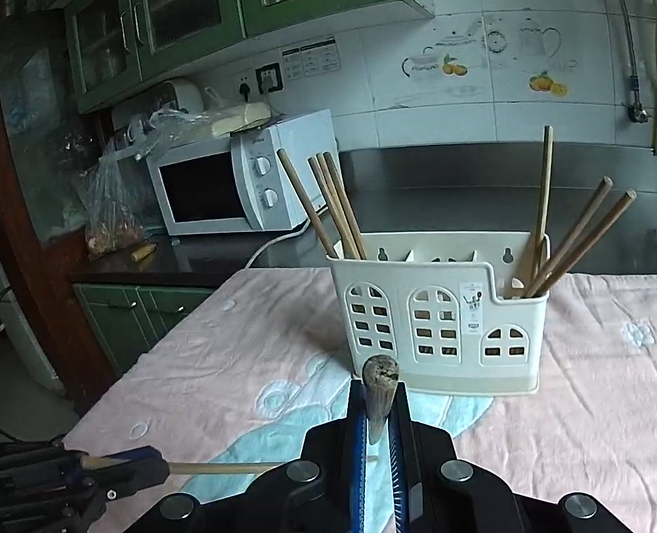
Prompt: In three-dimensional space, how far apart are the utensil holder seen at [439, 326] and point [423, 276] (millimeters)?
Response: 50 mm

Prompt: Of the towel seen at [636, 404] and point [198, 94], which is a longer way from the camera?
Response: Point [198, 94]

Prompt: Please tell me whether point [544, 492] or point [557, 362] is farther from the camera.
Response: Point [557, 362]

Prompt: what depth is the utensil holder seen at [439, 326] at
I need it in millimeters.
Response: 338 mm

